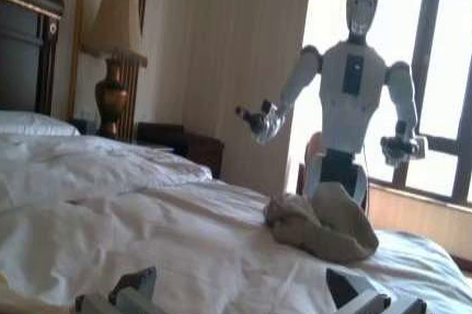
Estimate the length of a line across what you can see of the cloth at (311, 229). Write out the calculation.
Physical span ≈ 28.3 cm
Endpoints: (277, 240), (363, 214)
Span in pixels = √((363 − 277)² + (240 − 214)²) = 90 px
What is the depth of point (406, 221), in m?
3.860
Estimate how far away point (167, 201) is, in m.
1.175
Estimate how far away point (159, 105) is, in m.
3.349
